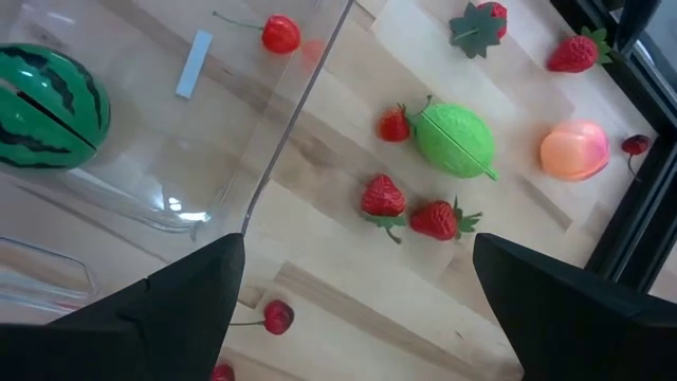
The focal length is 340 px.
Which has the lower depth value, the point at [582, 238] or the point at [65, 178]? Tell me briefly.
The nearer one is the point at [65, 178].
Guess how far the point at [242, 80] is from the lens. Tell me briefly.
0.237 metres from the camera.
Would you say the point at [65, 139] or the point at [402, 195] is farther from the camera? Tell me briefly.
the point at [402, 195]
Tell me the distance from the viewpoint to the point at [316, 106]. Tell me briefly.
0.254 metres, roughly.
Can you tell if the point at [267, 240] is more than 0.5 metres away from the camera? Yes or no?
No.
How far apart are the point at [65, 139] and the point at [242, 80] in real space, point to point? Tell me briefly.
Around 0.110 metres, point to point.
